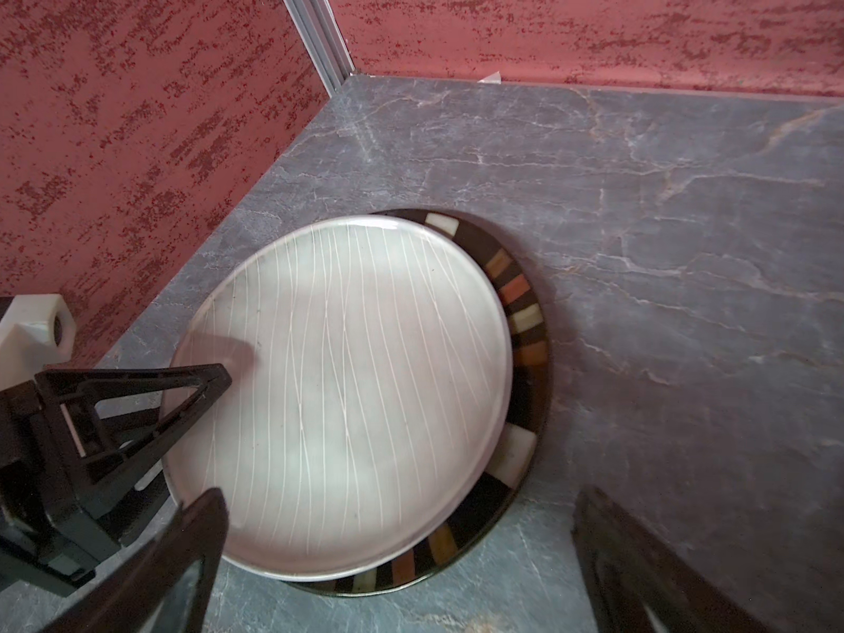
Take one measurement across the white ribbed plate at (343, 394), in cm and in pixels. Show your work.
True span: about 19.9 cm
Opposite edges: (231, 274), (446, 518)
Span in the image = sqrt((446 - 231)^2 + (518 - 274)^2) = 325 px
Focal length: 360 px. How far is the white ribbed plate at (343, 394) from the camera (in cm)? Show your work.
Distance from the camera = focal length * true span / span in the image = 360 * 19.9 / 325 = 22.0 cm
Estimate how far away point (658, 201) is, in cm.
22.9
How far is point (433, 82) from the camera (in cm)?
38.5
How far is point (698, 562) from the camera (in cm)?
14.7
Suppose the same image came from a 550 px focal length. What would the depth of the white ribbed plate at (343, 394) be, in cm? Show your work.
Distance from the camera = focal length * true span / span in the image = 550 * 19.9 / 325 = 33.7 cm
